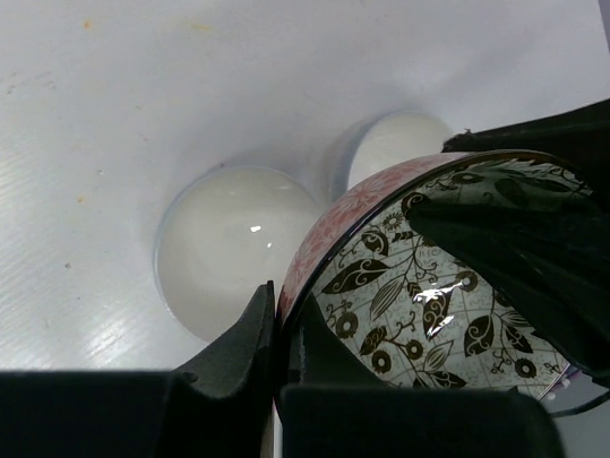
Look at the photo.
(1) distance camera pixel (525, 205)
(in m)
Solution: Looks like 0.148 meters.
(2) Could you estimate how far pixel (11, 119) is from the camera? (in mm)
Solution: It's 264 millimeters away.
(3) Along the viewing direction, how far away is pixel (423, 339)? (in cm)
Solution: 18.3 centimeters.
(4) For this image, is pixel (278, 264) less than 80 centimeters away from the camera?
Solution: Yes.
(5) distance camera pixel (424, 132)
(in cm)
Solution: Pixel (424, 132) sits about 34.3 centimeters away.
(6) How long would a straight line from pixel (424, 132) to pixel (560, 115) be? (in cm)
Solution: Around 20.3 centimeters, point to point.
